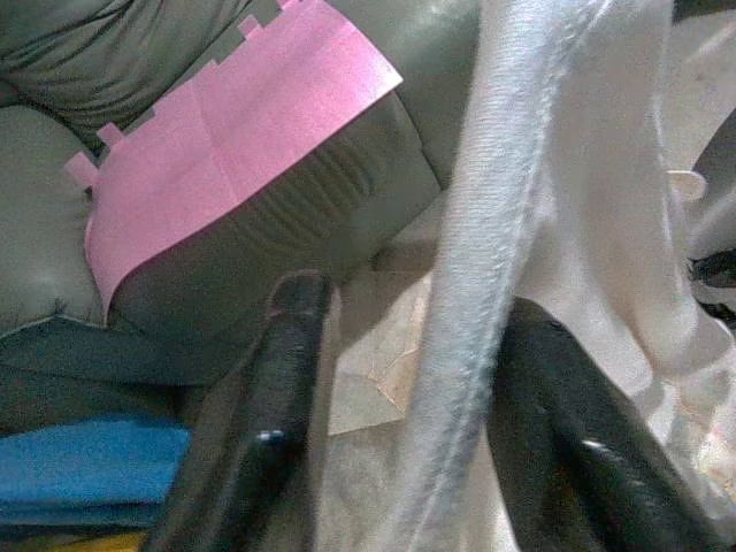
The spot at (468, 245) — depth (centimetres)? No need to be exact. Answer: 7
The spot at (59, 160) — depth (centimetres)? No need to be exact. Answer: 86
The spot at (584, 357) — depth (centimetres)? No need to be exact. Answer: 7
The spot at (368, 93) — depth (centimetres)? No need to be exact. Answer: 63
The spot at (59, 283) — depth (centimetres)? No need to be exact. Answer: 66
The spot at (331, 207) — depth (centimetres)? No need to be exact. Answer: 72
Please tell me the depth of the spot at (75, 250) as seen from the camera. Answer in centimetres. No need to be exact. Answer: 72
